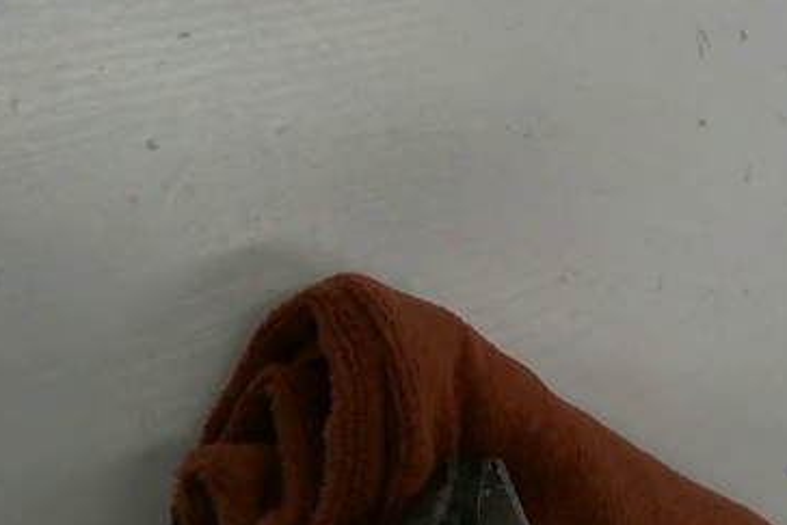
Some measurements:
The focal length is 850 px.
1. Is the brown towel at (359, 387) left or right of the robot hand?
Aligning the TCP with the brown towel requires a shift to the left.
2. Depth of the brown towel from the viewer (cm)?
From where the picture was taken, the brown towel is about 13.5 cm away.
